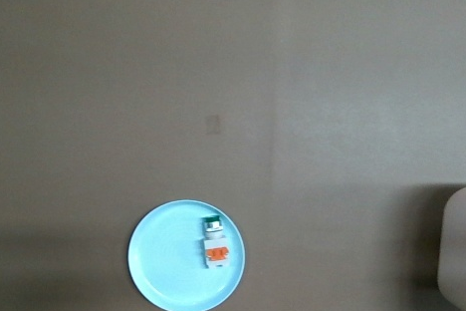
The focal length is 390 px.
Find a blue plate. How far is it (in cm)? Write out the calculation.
Location: (171, 274)
Opposite edges: (128, 257), (244, 257)
Size in the image = 244 - 128 = 116 px
True size ≈ 18.6 cm
Distance from the camera = focal length · true size / size in the image = 390 · 18.6 / 116 = 62.5 cm
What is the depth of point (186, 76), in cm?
60.4
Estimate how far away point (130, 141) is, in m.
0.613
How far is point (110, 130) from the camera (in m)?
0.611
